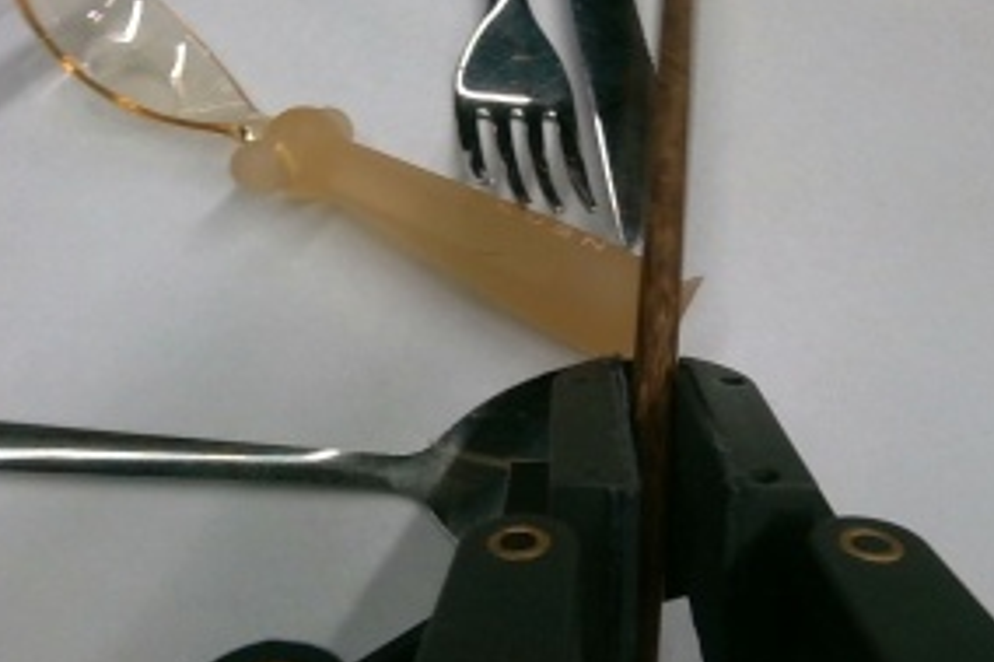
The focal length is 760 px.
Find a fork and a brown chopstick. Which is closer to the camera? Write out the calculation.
Fork: at (526, 103), depth ≈ 15.2 cm
Brown chopstick: at (656, 166), depth ≈ 13.0 cm
Depths: 13.0 < 15.2
Closer: brown chopstick
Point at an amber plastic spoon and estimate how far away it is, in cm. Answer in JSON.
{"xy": [418, 208], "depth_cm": 12.9}
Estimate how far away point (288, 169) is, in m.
0.131
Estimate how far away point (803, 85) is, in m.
0.172
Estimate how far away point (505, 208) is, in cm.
13.0
